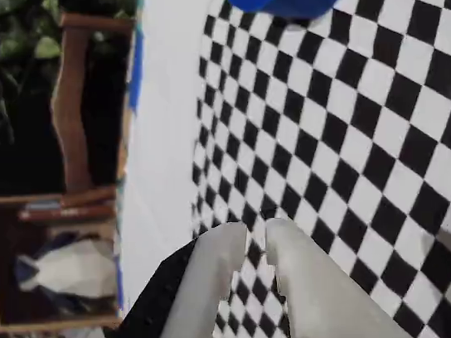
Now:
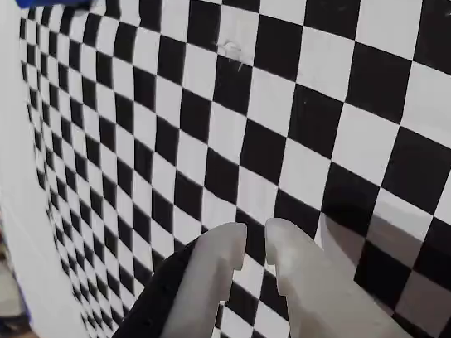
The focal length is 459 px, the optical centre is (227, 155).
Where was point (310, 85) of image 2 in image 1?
out of view
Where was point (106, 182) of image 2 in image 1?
[289, 193]
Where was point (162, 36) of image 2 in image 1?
[397, 73]
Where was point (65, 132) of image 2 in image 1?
[248, 136]
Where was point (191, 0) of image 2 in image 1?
[435, 50]
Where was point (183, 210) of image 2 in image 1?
[378, 234]
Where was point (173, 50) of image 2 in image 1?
[406, 89]
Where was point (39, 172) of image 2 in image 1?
[195, 167]
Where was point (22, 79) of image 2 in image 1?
[199, 74]
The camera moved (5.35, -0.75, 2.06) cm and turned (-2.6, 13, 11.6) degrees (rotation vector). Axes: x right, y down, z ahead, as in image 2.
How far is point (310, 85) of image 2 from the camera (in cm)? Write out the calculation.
Match in image 1: out of view, so can't triangulate
Estimated depth ≈ 14.5 cm
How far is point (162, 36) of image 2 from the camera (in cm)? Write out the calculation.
Match in image 1: (397, 73)
Lens distortion: too large to triangulate
Estimated depth ≈ 19.8 cm
